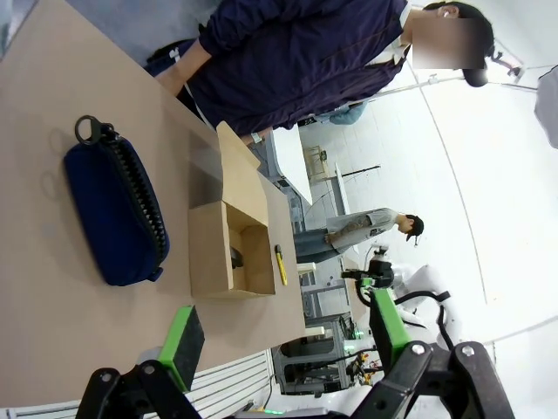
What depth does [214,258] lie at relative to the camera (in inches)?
23.53

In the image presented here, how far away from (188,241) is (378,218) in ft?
7.80

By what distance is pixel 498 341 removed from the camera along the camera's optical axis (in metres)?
3.06

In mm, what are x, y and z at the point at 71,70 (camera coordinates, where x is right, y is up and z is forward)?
(-332, 228, 387)

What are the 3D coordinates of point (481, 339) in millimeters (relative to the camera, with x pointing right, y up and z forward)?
(2549, -1582, 3207)

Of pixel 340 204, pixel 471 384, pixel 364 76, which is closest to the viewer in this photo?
pixel 471 384

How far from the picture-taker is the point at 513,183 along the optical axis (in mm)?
3532

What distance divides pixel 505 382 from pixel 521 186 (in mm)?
2624

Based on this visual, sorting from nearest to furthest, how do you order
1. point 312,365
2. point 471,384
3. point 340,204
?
point 471,384 < point 312,365 < point 340,204

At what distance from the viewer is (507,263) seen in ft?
10.92

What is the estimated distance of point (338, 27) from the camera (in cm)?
67.5

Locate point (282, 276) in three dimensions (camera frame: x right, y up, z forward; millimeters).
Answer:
(9, -218, 1093)

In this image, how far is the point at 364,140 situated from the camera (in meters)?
4.74

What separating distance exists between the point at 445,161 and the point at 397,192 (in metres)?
0.86

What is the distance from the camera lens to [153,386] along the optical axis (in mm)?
87

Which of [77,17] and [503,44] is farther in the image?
[503,44]

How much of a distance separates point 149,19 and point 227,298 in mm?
2038

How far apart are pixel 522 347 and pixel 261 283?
3.99 metres

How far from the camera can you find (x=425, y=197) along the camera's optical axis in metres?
4.12

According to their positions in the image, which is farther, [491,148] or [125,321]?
[491,148]

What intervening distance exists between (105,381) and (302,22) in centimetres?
80.3

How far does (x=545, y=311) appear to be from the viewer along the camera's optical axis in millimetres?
2842

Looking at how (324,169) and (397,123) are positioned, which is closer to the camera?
(324,169)
